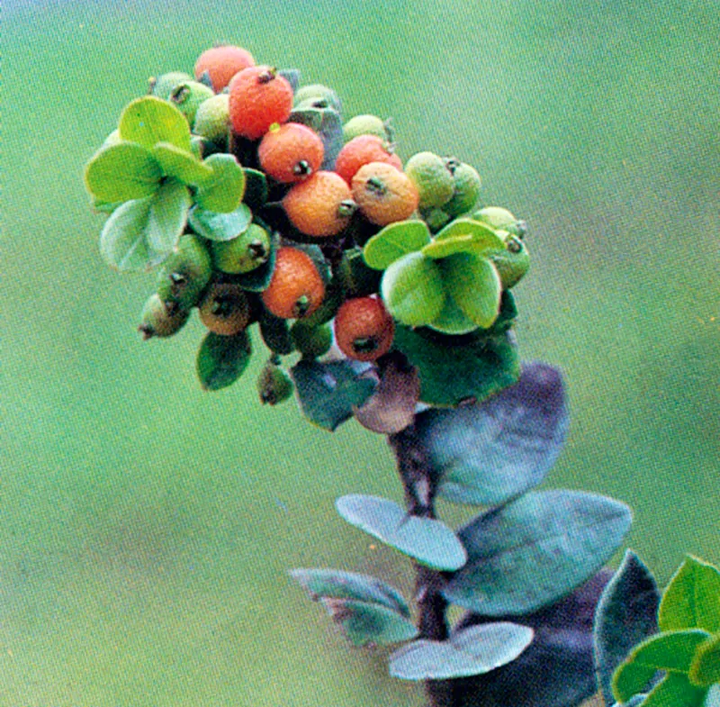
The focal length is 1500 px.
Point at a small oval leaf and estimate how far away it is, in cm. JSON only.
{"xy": [462, 652], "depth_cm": 20.5}
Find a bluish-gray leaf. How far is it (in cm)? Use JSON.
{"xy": [535, 550], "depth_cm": 21.8}
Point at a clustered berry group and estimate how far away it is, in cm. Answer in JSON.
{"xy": [294, 222], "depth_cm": 20.1}
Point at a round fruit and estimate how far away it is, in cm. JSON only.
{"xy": [258, 101], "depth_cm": 19.8}
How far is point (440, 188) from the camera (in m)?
0.204
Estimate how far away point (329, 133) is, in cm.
21.1
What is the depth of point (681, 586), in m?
0.181
